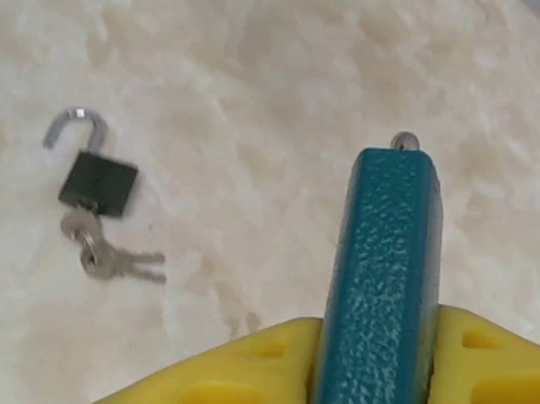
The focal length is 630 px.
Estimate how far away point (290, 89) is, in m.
0.426
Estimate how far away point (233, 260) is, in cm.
33.1
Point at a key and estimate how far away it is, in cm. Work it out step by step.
Pixel: (103, 262)
Edge pixels: (81, 257), (163, 261)
Size in the image = √((163 - 81)² + (261 - 257)²) = 82 px
Real size ≈ 3.9 cm
Depth = focal length · real size / size in the image = 630 · 3.9 / 82 = 30.0 cm
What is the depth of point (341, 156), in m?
0.407
